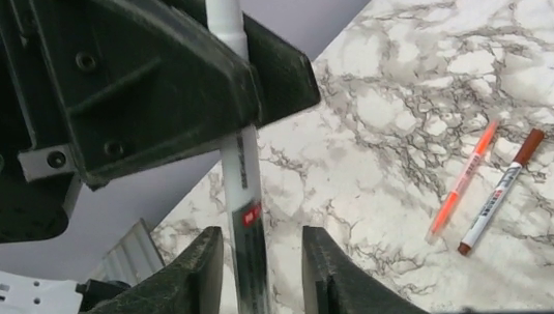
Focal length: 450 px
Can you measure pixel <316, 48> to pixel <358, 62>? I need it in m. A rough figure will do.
0.14 metres
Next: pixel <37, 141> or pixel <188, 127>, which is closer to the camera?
Pixel <188, 127>
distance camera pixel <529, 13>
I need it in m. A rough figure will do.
0.53 metres
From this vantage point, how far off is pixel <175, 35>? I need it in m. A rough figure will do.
0.12 metres
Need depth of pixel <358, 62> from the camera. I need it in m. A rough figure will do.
0.66 metres
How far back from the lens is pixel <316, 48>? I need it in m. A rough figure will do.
0.78 metres
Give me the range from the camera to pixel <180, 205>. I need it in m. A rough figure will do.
0.71 metres
